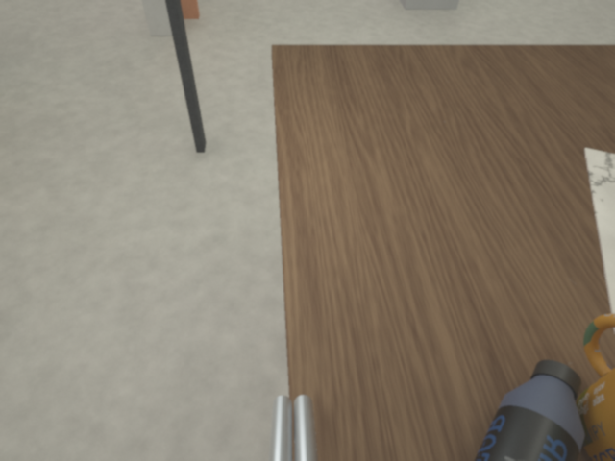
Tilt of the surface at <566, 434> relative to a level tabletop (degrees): 21°
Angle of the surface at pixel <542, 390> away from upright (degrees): 52°
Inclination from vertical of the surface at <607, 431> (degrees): 1°
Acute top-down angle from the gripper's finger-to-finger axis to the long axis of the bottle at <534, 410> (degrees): 50°
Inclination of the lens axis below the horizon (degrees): 48°
